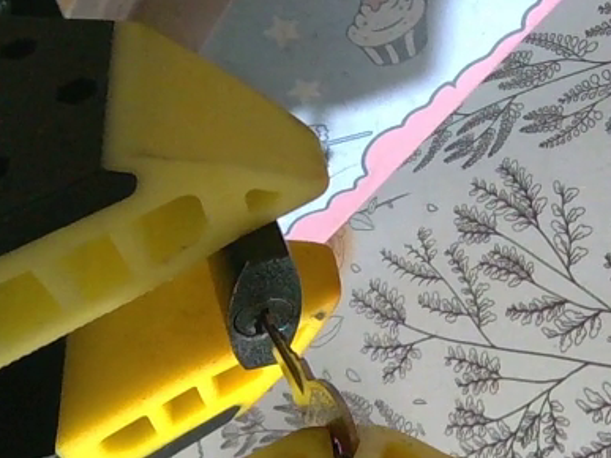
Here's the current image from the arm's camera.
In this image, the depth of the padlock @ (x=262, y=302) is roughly 0.10 m.
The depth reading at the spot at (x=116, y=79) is 0.09 m.
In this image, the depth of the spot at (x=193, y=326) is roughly 0.12 m.
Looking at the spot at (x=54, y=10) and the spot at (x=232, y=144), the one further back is the spot at (x=54, y=10).
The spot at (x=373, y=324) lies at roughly 0.21 m from the camera.
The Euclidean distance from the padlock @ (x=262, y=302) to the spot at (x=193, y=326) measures 0.02 m.
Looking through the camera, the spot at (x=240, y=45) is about 0.12 m away.
